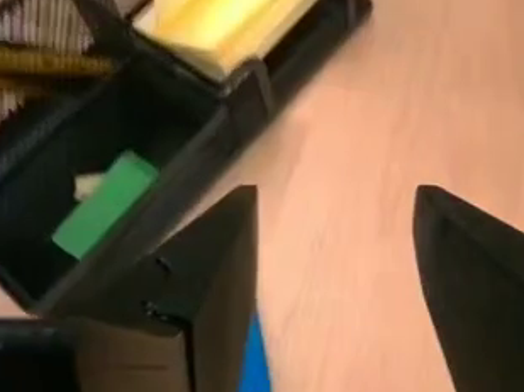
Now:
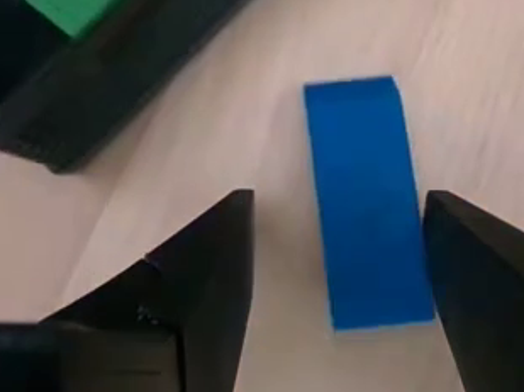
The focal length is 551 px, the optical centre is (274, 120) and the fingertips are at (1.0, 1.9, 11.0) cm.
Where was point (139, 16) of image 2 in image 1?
[110, 246]
